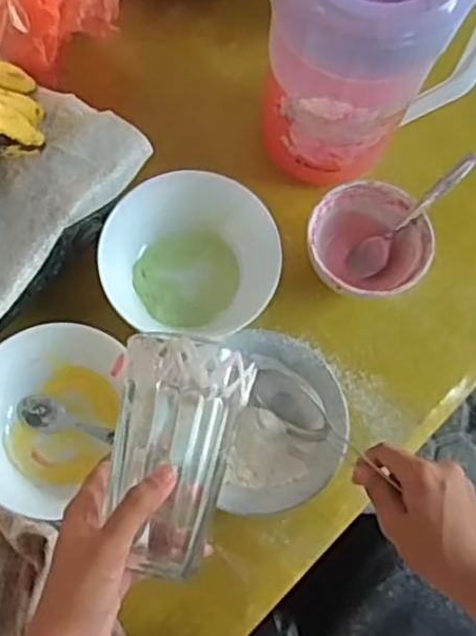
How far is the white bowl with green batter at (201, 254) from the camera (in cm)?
59.5
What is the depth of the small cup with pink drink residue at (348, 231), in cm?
59.0
